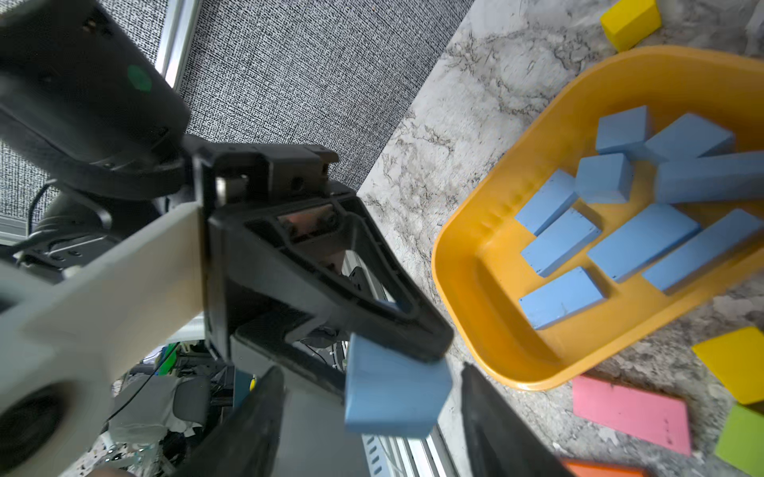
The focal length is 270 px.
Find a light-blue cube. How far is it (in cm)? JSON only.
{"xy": [392, 392], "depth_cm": 8.7}
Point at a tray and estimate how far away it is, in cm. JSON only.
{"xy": [467, 297], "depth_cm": 29.0}
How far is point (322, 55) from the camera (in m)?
0.529
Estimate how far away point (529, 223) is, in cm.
27.7
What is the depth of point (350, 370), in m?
0.089
